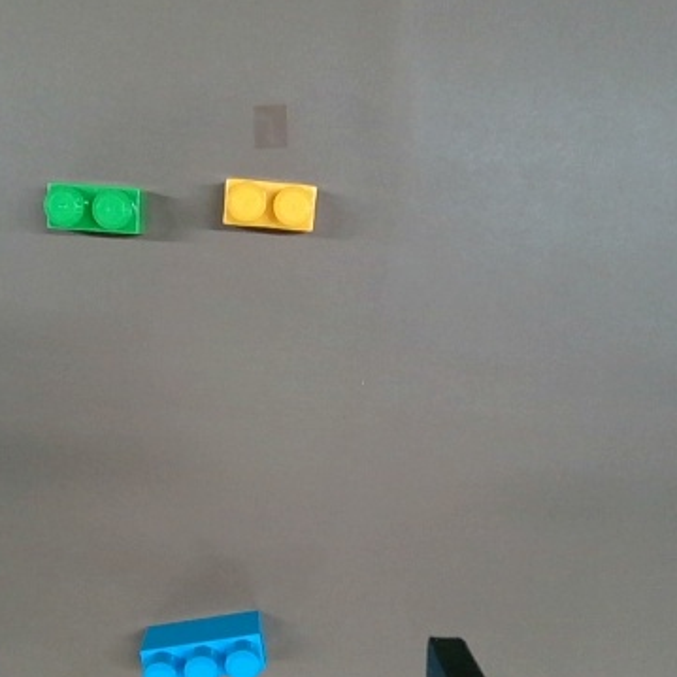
### width of the green brick? Round it.
That'd be about 3cm.

### How long do you think the green brick is? Round it.
About 7cm.

### What's the range from the camera to the green brick? Round it.
It's 48cm away.

